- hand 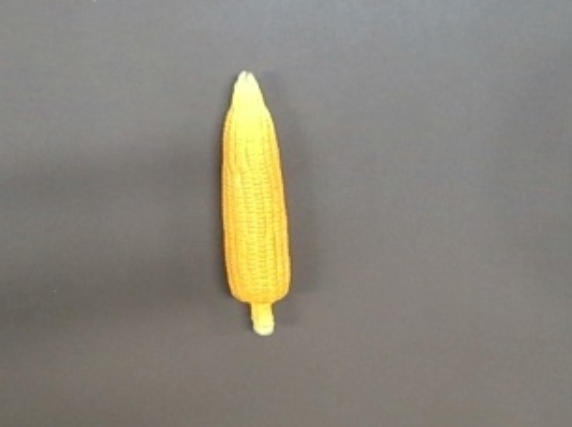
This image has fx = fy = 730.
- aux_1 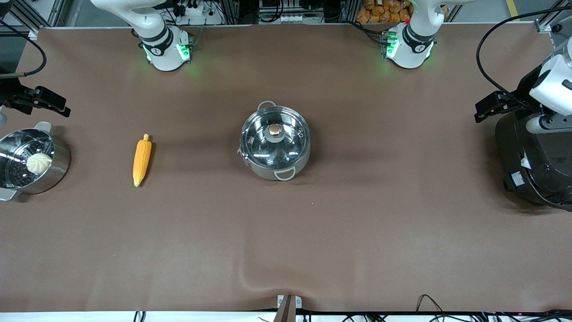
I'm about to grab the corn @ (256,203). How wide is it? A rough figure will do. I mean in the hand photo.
About 50 mm.
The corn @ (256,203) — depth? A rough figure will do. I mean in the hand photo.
About 547 mm.
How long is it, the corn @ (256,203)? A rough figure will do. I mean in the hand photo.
About 209 mm.
